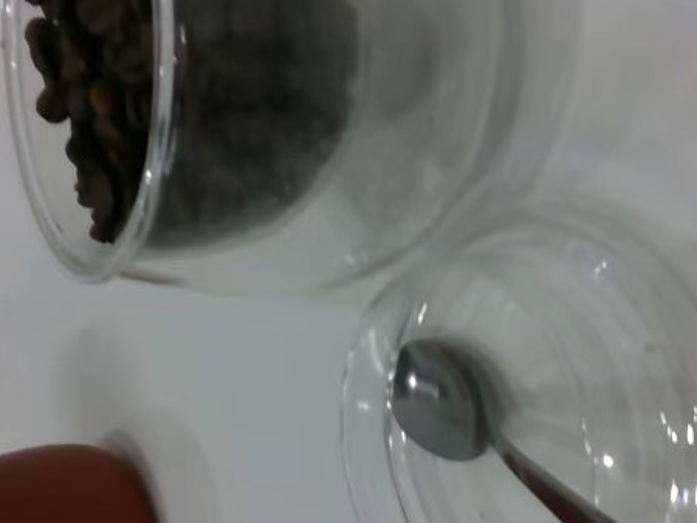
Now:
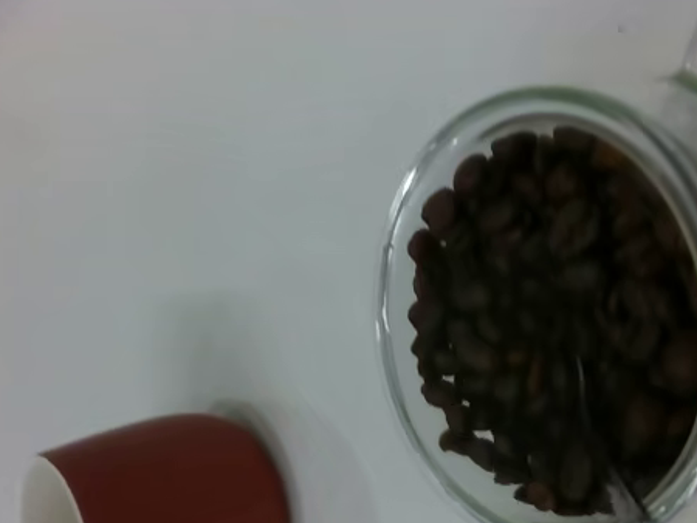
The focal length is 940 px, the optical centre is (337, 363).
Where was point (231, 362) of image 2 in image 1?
[103, 393]
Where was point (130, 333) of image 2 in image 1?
[39, 410]
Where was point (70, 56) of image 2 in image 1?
out of view
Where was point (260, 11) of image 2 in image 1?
hidden
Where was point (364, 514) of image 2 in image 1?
[210, 495]
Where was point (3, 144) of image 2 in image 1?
out of view
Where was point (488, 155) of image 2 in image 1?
out of view
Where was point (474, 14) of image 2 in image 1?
out of view
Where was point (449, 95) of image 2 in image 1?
hidden
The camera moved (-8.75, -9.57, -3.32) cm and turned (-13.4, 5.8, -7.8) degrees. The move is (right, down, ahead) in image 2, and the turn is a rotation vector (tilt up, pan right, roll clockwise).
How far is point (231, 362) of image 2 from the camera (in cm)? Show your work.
In image 1: (103, 393)
Lens distortion: small
Corrected for the turn = (103, 393) rotated by (13.4, -5.8, 7.8) degrees = (5, 127)
Shift in y = 127 - 362 = -235 px
Pixels from centre = 127 - 363 = -236 px
Depth = (focal length * move down - pixels from centre * move ahead) / shift = (940 * (-9.57) - (-236) * (-3.32)) / (-235) = (-8995.8 - 783.52) / (-235) = -9779.32 / (-235) = 41.6 cm
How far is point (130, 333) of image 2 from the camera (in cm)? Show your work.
In image 1: (39, 410)
Lens distortion: small
Corrected for the turn = (39, 410) rotated by (13.4, -5.8, 7.8) degrees = (-66, 135)
Shift in y = 135 - 333 = -198 px
Pixels from centre = 135 - 363 = -228 px
Depth = (focal length * move down - pixels from centre * move ahead) / shift = (940 * (-9.57) - (-228) * (-3.32)) / (-198) = (-8995.8 - 756.96) / (-198) = -9752.76 / (-198) = 49.3 cm
